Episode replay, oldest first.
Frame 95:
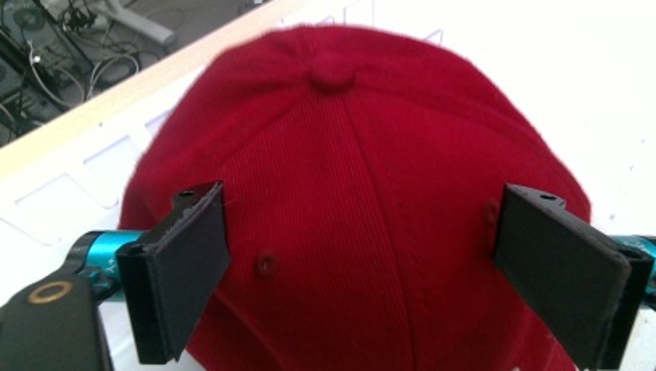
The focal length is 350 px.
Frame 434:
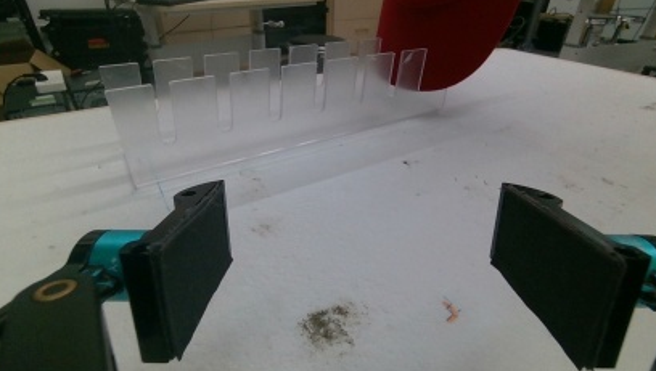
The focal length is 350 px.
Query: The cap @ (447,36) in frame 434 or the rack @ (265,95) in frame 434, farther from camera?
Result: the cap
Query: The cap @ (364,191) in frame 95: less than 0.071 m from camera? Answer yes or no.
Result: no
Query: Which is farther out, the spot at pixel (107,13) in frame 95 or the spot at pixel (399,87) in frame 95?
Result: the spot at pixel (107,13) in frame 95
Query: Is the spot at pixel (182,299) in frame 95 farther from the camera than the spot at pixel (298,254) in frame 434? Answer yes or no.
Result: no
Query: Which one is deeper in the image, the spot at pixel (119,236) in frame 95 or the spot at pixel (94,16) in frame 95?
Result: the spot at pixel (94,16) in frame 95
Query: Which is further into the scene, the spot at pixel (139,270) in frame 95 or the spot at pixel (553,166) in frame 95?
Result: the spot at pixel (553,166) in frame 95
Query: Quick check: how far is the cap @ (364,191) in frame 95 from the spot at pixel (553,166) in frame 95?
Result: 0.069 m
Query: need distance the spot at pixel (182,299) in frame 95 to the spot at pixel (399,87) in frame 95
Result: 0.100 m
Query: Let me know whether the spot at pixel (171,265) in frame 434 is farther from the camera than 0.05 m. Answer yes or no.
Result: yes
